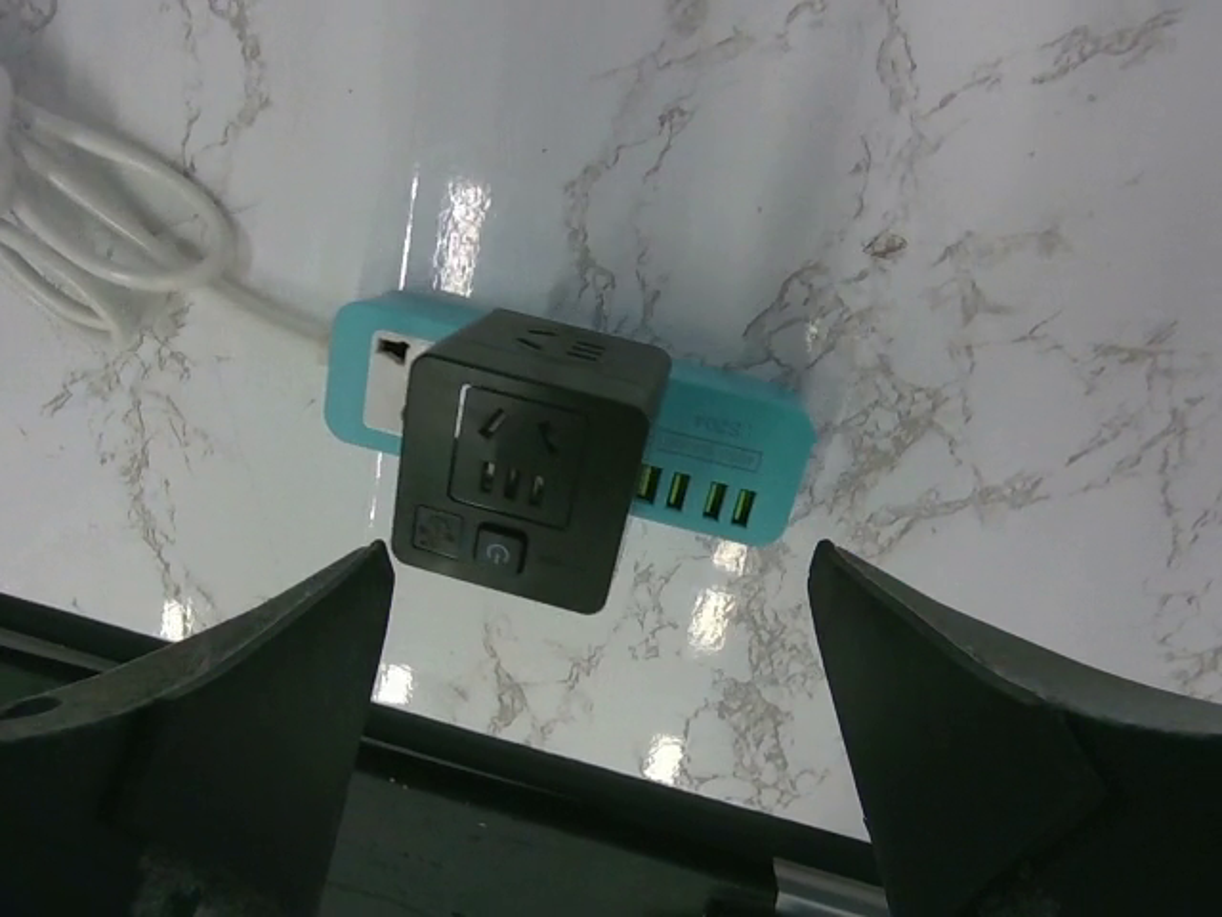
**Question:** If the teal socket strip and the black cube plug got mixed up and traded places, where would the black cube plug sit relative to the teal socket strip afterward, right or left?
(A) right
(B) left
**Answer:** (A) right

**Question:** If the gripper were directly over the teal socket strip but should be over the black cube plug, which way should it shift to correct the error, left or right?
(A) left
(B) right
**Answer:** (A) left

